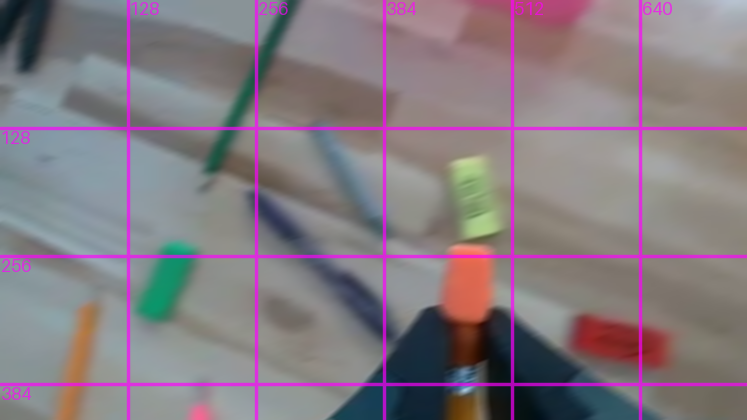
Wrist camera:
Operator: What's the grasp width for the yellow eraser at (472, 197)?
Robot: 22 millimeters
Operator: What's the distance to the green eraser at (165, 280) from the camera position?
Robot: 309 millimeters
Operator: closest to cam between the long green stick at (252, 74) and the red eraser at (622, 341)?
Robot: the red eraser
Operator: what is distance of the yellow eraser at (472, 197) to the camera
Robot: 294 millimeters
